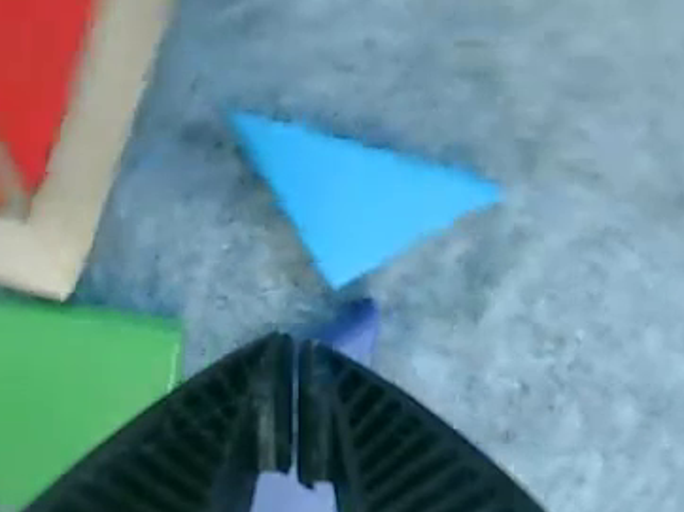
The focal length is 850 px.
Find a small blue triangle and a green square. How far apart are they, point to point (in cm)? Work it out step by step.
Small blue triangle: pixel (359, 203), depth ≈ 14.2 cm
Green square: pixel (53, 376), depth ≈ 14.1 cm
Gap in the image plane ≈ 5.8 cm
Depth gap = 14.2 - 14.1 = 0.1 cm
Straight-line distance = sqrt(gap in the image plane^2 + depth gap^2) = sqrt(5.8^2 + 0.1^2) = 5.8 cm
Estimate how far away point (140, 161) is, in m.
0.145
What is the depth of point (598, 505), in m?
0.168
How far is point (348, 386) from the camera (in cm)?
11.8
